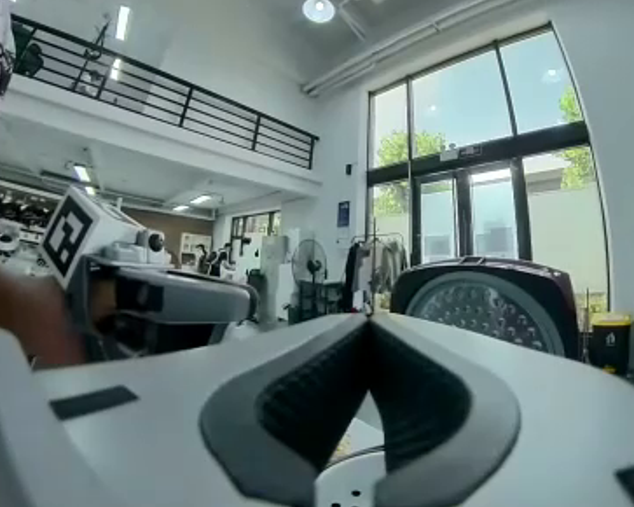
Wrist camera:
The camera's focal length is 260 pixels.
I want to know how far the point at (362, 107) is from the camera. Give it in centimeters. 451 cm.
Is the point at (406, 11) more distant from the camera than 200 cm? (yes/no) Yes.
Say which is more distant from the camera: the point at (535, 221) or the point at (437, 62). The point at (437, 62).
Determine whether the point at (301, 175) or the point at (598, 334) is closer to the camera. The point at (598, 334).
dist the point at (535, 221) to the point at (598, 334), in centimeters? 154 cm.
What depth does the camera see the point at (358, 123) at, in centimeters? 453 cm.
